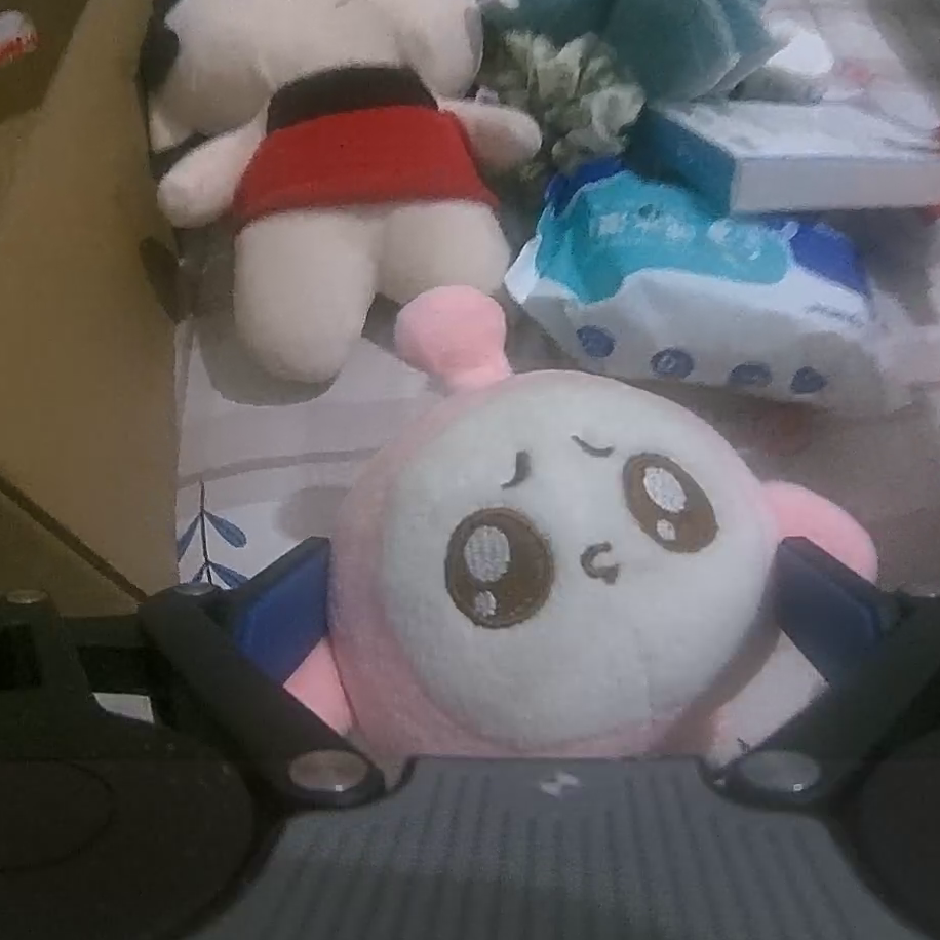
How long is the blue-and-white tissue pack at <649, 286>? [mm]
123
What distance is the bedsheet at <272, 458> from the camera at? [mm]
259
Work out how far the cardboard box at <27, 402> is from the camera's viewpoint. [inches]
6.2
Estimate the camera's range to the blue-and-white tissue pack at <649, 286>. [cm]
24.0
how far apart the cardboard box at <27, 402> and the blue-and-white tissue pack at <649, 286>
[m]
0.183
